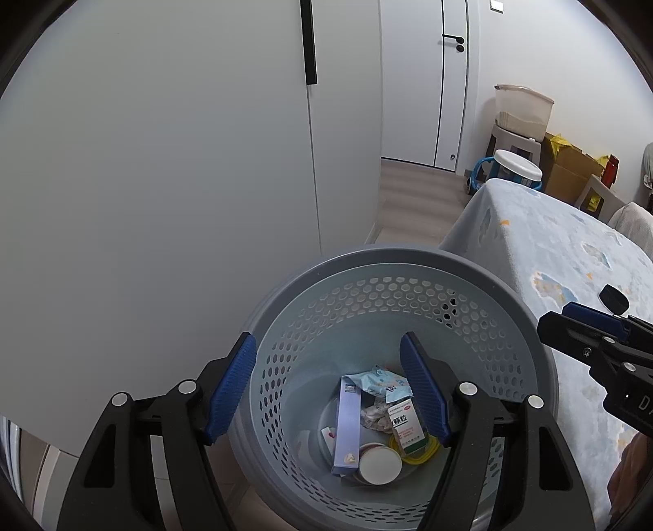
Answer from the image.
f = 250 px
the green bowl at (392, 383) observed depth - not in view
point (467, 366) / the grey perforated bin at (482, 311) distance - 78 mm
